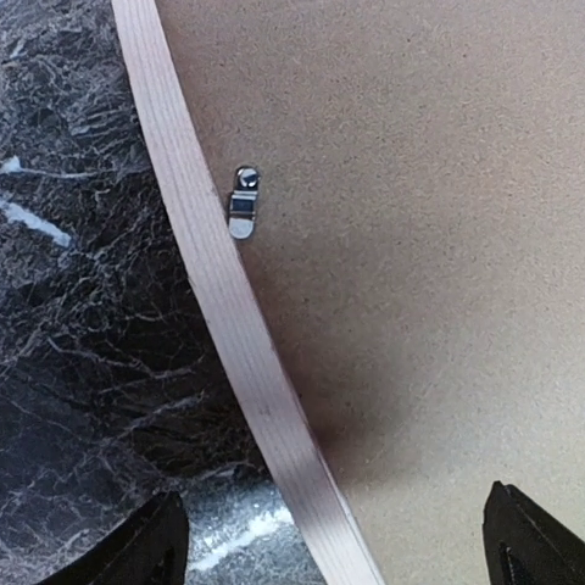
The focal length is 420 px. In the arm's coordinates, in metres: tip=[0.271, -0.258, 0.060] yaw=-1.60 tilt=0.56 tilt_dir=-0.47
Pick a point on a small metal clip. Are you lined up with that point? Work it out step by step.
Small metal clip: at (244, 195)
Where the gripper would land: (308, 470)
Offset right in the image ≈ -0.020 m
Offset up in the image ≈ 0.089 m
Image right, in the arm's axes = (cos(yaw), sin(yaw)) = (cos(-1.60), sin(-1.60)) = (-0.029, -1.000)
Image up, in the arm's axes = (-sin(yaw), cos(yaw)) = (1.000, -0.029)
Move = offset right × image right + offset up × image up = -0.020 × (-0.029, -1.000) + 0.089 × (1.000, -0.029) = (0.090, 0.017) m
Goal = tip + move = (0.271, -0.258) + (0.090, 0.017) = (0.361, -0.241) m
Length of the move = √(0.090² + 0.017²) = 0.092 m
Lined up (within 0.02 m)? 0.092 ≥ 0.02, so no
